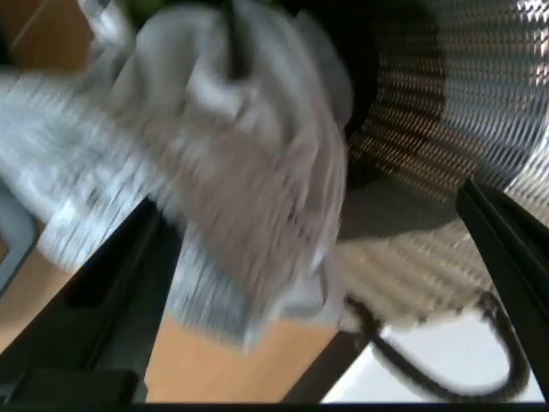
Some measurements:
depth from camera for the spot at pixel (464, 70) Answer: approx. 509 millimetres
Using depth, how far is the spot at pixel (519, 158) from the spot at pixel (304, 373)? Answer: approx. 627 millimetres
whats closer to the camera the spot at pixel (209, 387) or the spot at pixel (490, 72) Answer: the spot at pixel (490, 72)
How far does the spot at pixel (421, 78) lie from the point of view of this shot? Answer: approx. 567 millimetres
Give the 3D distance separating the spot at pixel (209, 387) and the spot at pixel (490, 72). Answer: approx. 763 millimetres
Check if the spot at pixel (519, 158) is closer to camera than the spot at pixel (304, 373). Yes or no? Answer: yes
What depth does the camera see the spot at pixel (291, 369) at? Answer: approx. 817 millimetres
